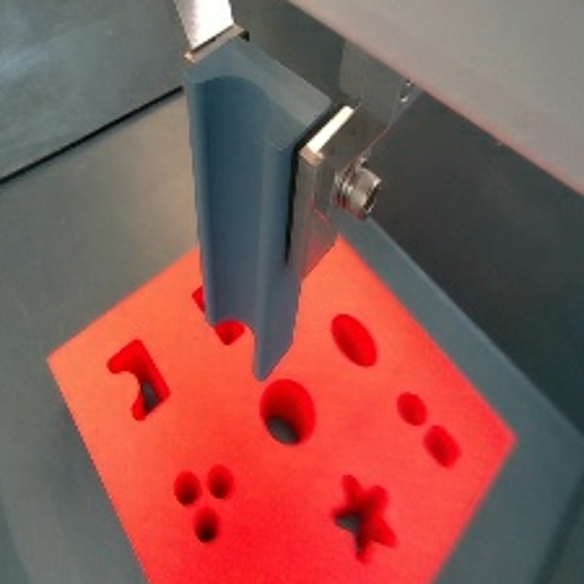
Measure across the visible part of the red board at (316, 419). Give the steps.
Physical size ≈ 23.1 cm
Opposite edges: (135, 552), (428, 337)
Size in the image = √((428 - 135)² + (552 - 337)²) = 363 px
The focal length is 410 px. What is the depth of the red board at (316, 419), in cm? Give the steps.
Distance from the camera = focal length × physical size / size in the image = 410 × 23.1 / 363 = 26.1 cm
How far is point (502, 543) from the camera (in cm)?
29.2
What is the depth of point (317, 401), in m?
0.275
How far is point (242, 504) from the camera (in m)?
0.241
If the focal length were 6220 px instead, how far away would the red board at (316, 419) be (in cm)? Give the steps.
Distance from the camera = focal length × physical size / size in the image = 6220 × 23.1 / 363 = 395.8 cm
